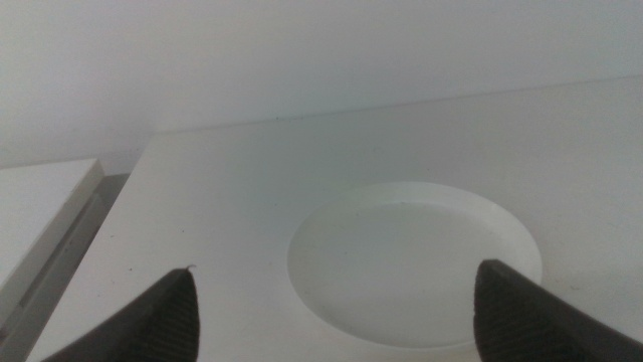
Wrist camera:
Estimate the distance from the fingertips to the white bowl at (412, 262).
240 mm.

